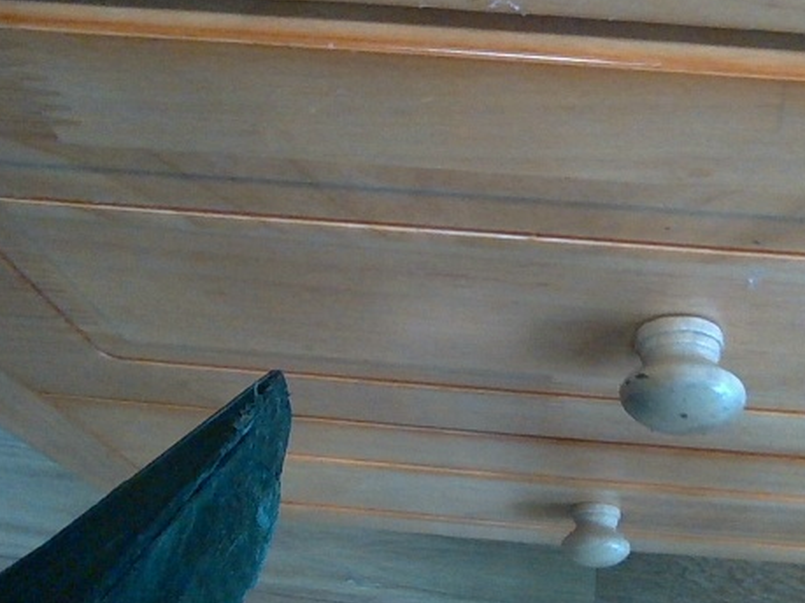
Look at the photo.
How far must I translate sideways so my jaws align with the drawer located at (384, 279)? -> 0.032 m to the left
Under 0.02 m from my fingertips to the small round knob located at (681, 375)? -> No
How much further along its pointing direction must the tool tip go to reach the level of the drawer located at (384, 279)? -> 0.040 m
